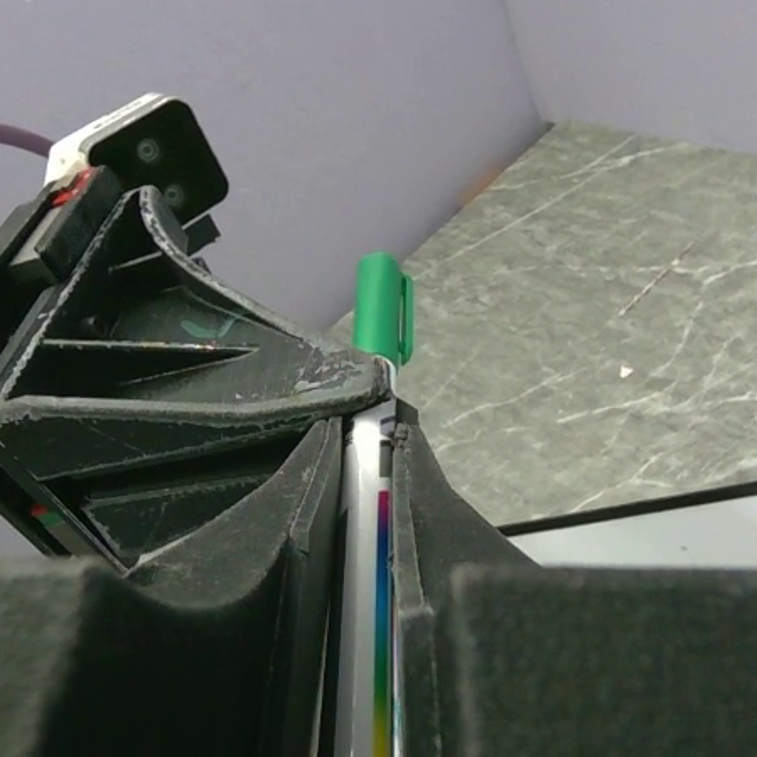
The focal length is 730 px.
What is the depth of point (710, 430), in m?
0.530
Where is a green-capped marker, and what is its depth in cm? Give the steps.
Position in the image: (381, 284)
Edge pixels: (354, 309), (412, 309)
Size in the image = 412 − 354 = 58 px
True size ≈ 1.5 cm
Distance from the camera = focal length × true size / size in the image = 730 × 1.5 / 58 = 18.9 cm
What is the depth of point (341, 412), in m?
0.148
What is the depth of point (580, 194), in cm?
78.0
